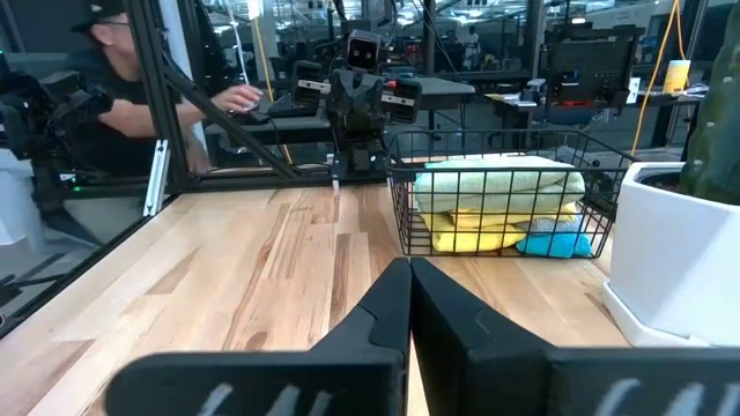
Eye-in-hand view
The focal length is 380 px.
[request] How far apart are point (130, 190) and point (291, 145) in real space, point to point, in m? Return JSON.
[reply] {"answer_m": 0.417}
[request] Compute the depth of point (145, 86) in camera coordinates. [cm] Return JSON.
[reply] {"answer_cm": 64.5}
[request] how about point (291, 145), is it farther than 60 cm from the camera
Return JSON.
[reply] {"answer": true}
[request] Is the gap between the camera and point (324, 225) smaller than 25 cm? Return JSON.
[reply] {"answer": false}
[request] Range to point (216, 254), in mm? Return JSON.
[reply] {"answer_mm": 495}
